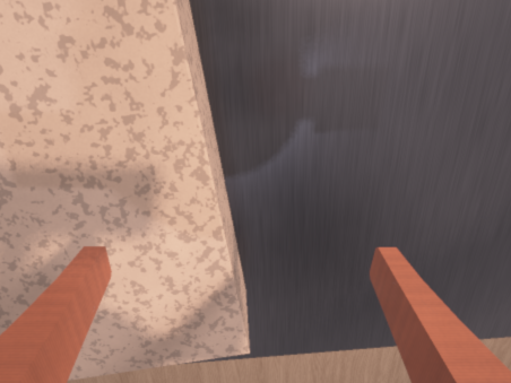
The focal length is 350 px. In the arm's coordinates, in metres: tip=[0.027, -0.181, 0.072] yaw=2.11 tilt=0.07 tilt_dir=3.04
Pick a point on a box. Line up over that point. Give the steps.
Box: at (60, 136)
Going straight down, the gripper lands at: (235, 147)
Gap right in the picture ≈ -0.063 m
Gap up in the picture ≈ 0.021 m
Picture right, in the arm's axes = (cos(yaw), sin(yaw)) = (cos(2.11), sin(2.11)) = (-0.513, 0.858)
Picture up, in the arm's axes = (-sin(yaw), cos(yaw)) = (-0.858, -0.513)
Move = gap right × picture right + gap up × picture up = -0.063 × (-0.513, 0.858) + 0.021 × (-0.858, -0.513) = (0.014, -0.065) m
New position = tip + move = (0.027, -0.181) + (0.014, -0.065) = (0.041, -0.246) m
Distance to move = √(0.014² + (-0.065)²) = 0.066 m
Lined up before the move (within 0.02 m)? 0.066 ≥ 0.02, so no
